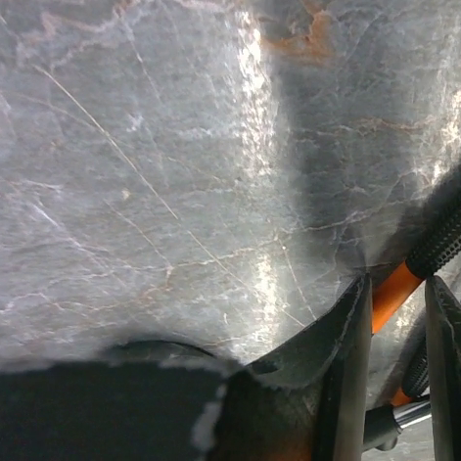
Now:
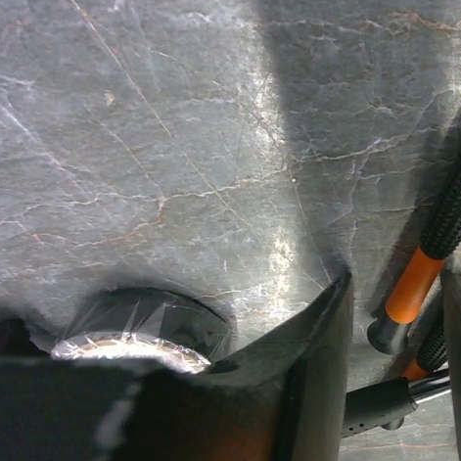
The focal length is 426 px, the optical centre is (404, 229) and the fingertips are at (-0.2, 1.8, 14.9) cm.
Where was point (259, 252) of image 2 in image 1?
[255, 305]
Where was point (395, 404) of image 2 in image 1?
[383, 430]
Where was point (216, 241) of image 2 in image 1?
[217, 298]
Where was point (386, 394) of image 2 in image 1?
[375, 422]
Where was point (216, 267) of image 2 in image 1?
[217, 320]
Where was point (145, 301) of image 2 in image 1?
[155, 353]
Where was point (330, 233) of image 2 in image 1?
[317, 287]
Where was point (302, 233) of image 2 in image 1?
[293, 288]
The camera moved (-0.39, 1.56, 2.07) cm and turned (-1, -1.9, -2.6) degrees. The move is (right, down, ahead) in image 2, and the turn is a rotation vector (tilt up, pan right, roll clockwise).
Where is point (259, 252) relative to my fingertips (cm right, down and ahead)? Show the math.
Same point in image 1: (255, 305)
Lens distortion: small
Corrected for the turn = (255, 305) rotated by (1, 1.9, 2.6) degrees = (268, 290)
Shift in y = 290 - 252 = 38 px
Pixels from centre = 290 - 229 = 61 px
Depth = (focal length · move down - pixels from centre · move ahead) / shift = (426 · 1.56 - 61 · 2.07) / 38 = (664.56 - 126.27) / 38 = 538.29 / 38 = 14.2 cm
Right of the camera = (x - centre x) · depth / focal length = (259 - 404) · 14.2 / 426 = -4.8 cm
Down from the camera = (y - centre y) · depth / focal length = (252 - 229) · 14.2 / 426 = 0.8 cm
Offset = (right, down, depth) - fingertips = (-4.8, 0.8, 14.2) - (-0.2, 1.8, 14.9) = (-4.6, -1.0, -0.7) cm
Is that point where the fingertips would close? maybe
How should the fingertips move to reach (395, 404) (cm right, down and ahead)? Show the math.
Same point in image 1: (383, 430)
Lens distortion: small, but the point shifts too little to triangulate reliably
Estimated depth ≈ 16.7 cm
Right of the camera = (x - centre x) · depth / focal length = (395 - 404) · 16.7 / 426 = -0.4 cm
Down from the camera = (y - centre y) · depth / focal length = (404 - 229) · 16.7 / 426 = 6.9 cm
Offset = (right, down, depth) - fingertips = (-0.4, 6.9, 16.7) - (-0.2, 1.8, 14.9) = (-0.2, 5.1, 1.8) cm
Is that point where the fingertips would close? no
